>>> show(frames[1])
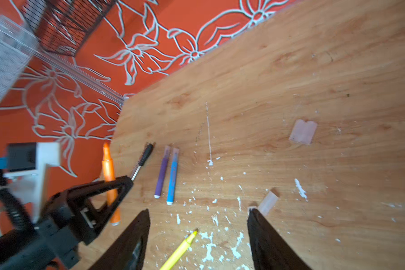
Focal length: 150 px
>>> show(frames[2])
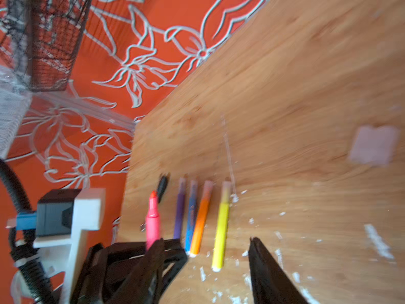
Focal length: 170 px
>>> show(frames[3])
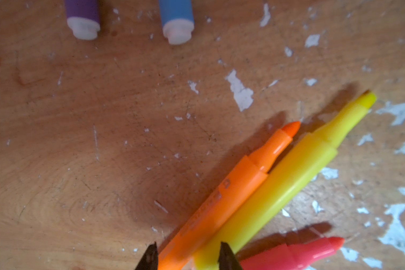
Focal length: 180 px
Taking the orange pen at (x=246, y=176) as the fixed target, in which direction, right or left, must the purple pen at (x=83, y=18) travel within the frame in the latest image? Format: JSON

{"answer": "right"}

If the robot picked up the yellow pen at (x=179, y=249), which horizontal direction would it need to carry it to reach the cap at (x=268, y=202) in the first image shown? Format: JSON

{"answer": "right"}

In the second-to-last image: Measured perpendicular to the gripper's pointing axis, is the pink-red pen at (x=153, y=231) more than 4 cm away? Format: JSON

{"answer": true}

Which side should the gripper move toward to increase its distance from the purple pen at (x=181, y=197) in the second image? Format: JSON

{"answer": "right"}

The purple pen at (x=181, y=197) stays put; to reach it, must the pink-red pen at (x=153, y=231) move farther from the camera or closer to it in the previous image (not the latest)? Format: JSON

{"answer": "farther"}

